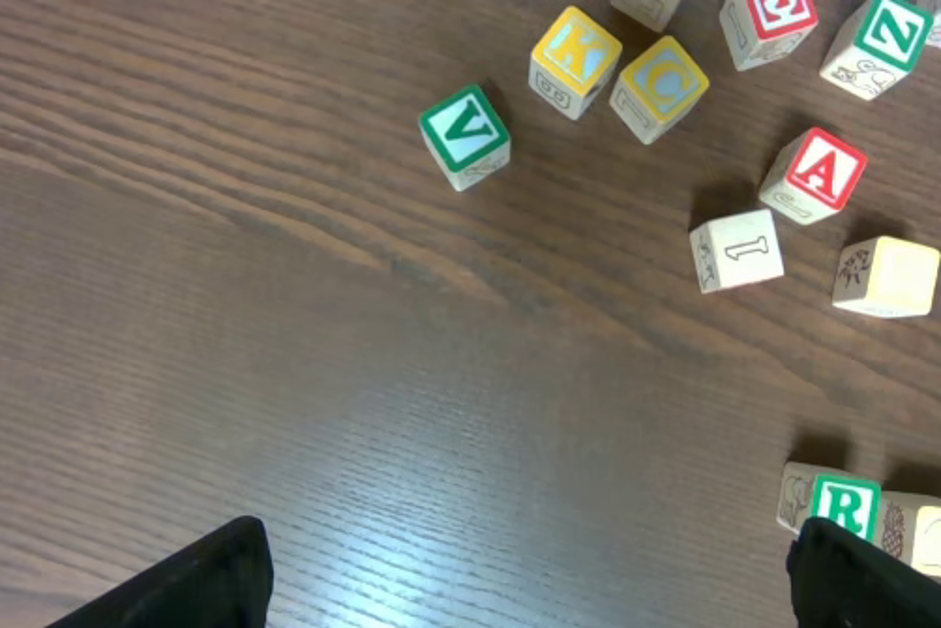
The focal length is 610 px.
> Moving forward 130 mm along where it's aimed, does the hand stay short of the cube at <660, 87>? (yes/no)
Yes
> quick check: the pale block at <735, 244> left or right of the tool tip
Aligning the TCP with the pale block at <735, 244> requires a shift to the right.
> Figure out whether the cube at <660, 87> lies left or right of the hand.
Relative to the gripper, the cube at <660, 87> is on the right.
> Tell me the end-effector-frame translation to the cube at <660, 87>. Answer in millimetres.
Using the gripper's own axes, the move from the fingertips to the cube at <660, 87> is 59 mm right, 54 mm up and 216 mm forward.
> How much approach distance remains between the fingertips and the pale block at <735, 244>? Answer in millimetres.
For the fingertips to be even with the pale block at <735, 244>, the arm must advance 185 mm.
